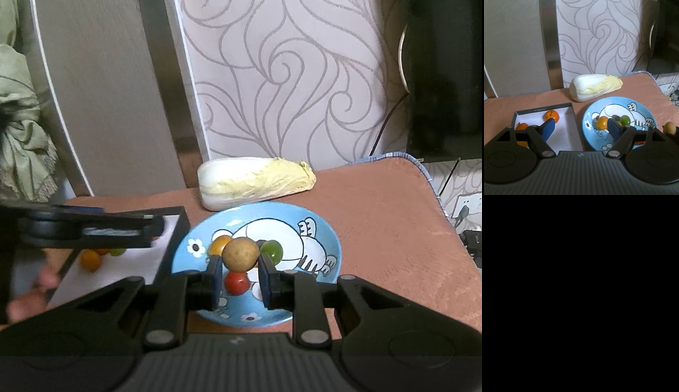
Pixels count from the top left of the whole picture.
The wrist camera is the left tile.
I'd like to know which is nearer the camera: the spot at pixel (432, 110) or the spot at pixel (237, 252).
spot at pixel (237, 252)
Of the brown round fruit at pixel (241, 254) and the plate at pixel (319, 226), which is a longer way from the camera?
plate
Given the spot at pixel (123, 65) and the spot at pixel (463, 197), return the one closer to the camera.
spot at pixel (123, 65)
